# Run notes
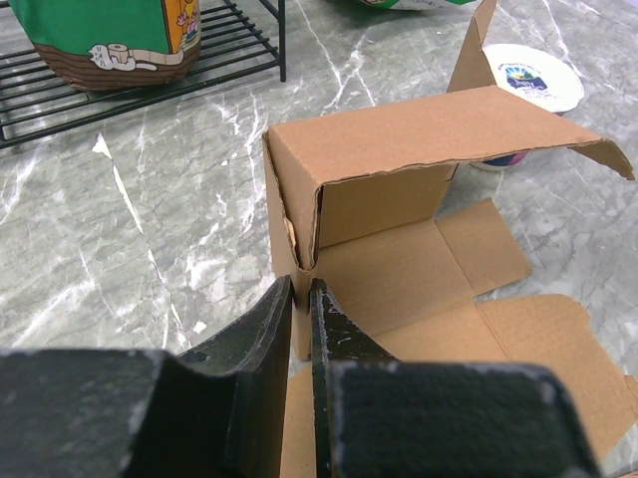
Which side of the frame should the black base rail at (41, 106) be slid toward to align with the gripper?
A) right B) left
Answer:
A
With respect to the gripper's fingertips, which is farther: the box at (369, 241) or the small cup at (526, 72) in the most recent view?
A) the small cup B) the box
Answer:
A
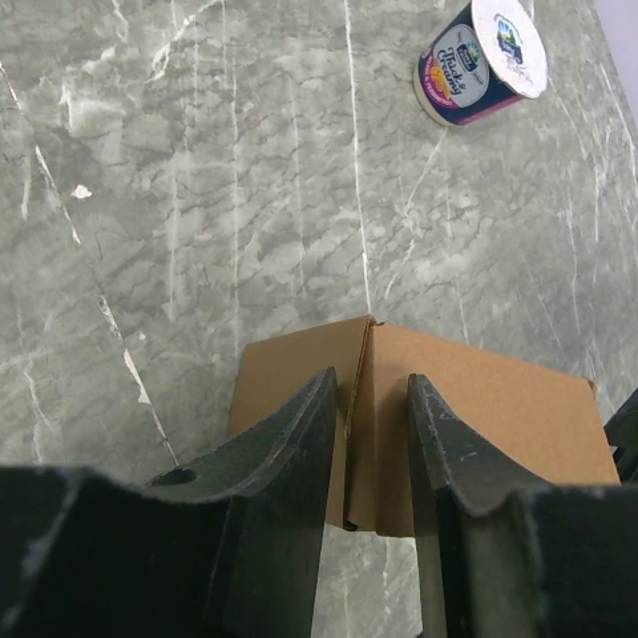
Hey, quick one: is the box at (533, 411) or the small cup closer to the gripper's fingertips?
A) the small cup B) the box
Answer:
B
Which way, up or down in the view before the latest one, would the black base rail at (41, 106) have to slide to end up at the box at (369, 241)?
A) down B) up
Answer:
A
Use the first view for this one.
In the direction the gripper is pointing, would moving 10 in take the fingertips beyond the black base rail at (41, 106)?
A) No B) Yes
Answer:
B
